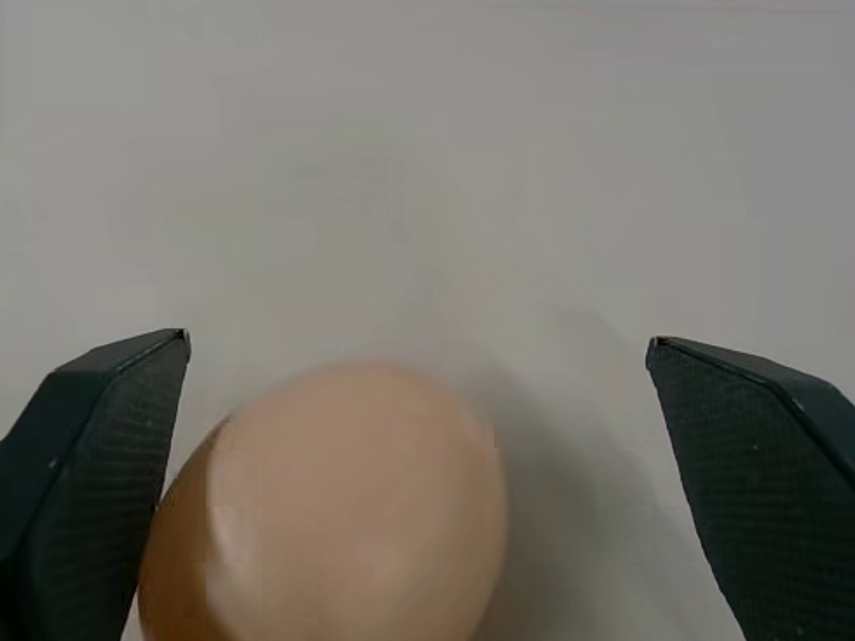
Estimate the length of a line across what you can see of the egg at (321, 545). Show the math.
Physical size: about 4.2 cm
Edge pixels: (147, 545), (505, 545)
Size in the image = 505 - 147 = 358 px
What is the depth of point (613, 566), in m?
0.096
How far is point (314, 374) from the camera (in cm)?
9.0
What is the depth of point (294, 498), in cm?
7.5
